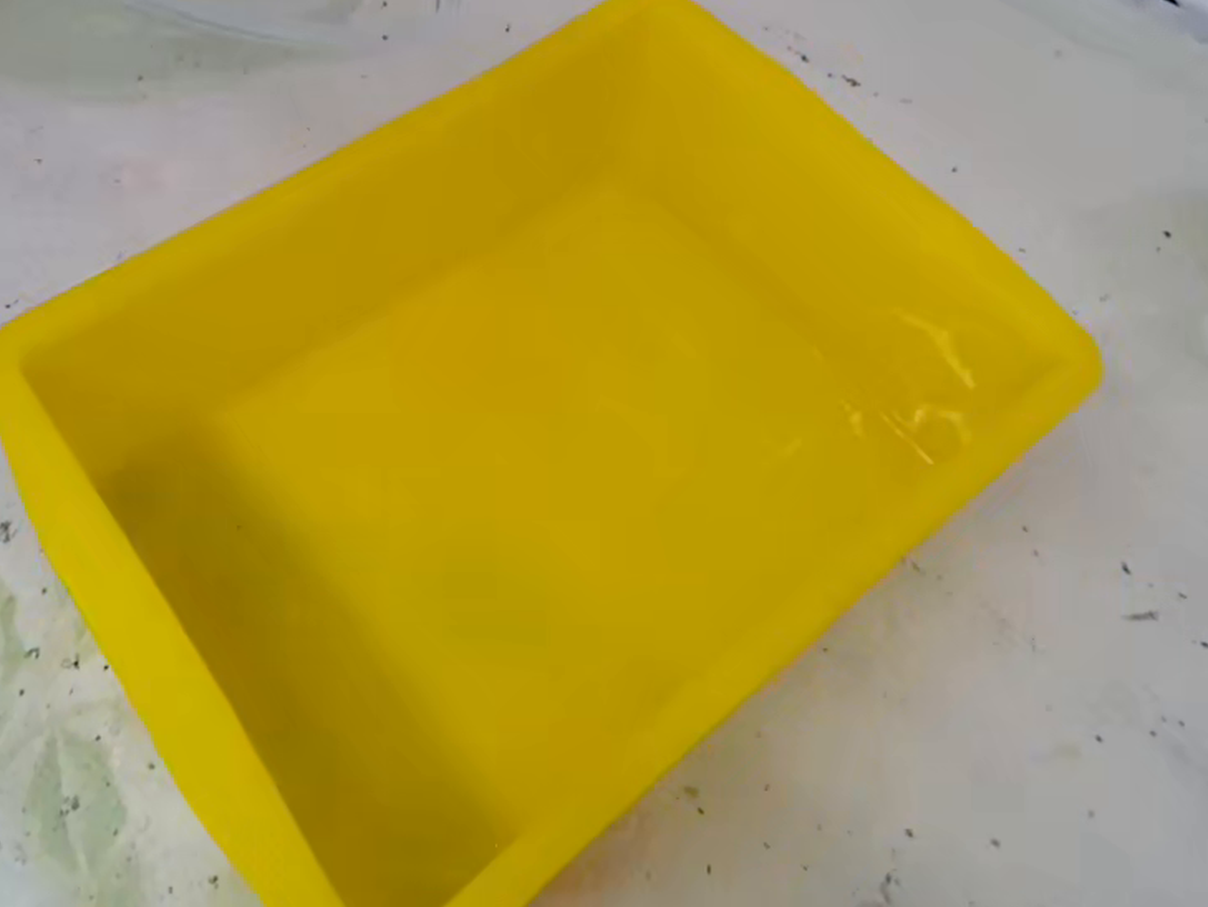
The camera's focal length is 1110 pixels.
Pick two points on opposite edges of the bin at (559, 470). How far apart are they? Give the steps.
Physical size ≈ 24.5 cm
Edge pixels: (148, 726), (825, 106)
Size in pixels = √((825 - 148)² + (726 - 106)²) = 918 px
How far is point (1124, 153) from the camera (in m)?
0.436
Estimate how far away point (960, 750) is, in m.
0.310
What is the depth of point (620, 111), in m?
0.384
